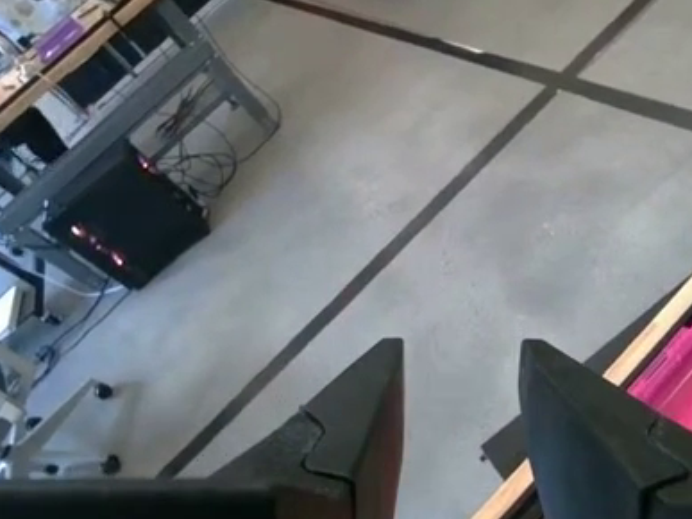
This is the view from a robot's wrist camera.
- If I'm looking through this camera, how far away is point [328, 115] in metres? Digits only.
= 2.89
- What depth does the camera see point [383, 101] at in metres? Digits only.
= 2.71
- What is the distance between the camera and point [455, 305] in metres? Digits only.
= 1.75
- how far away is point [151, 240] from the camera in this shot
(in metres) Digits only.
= 2.71
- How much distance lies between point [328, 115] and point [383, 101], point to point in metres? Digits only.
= 0.32
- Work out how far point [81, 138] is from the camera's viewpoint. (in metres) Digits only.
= 2.56
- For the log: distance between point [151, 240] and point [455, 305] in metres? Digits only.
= 1.55
